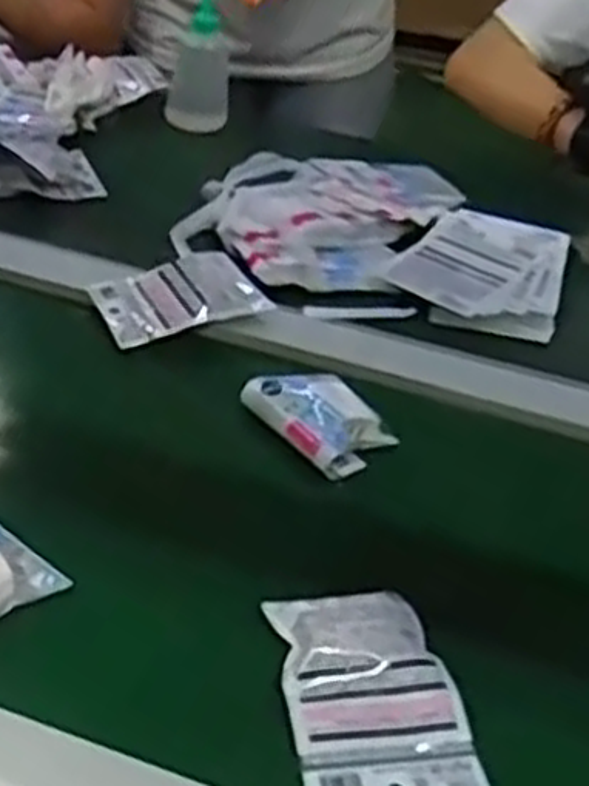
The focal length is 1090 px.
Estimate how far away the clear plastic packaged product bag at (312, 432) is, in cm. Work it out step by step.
Edges: (257, 376), (364, 468)
Real size ≈ 10.3 cm
Size in pixels = √((364 - 257)² + (468 - 376)²) = 141 px
Depth = focal length × real size / size in pixels = 1090 × 10.3 / 141 = 79.6 cm
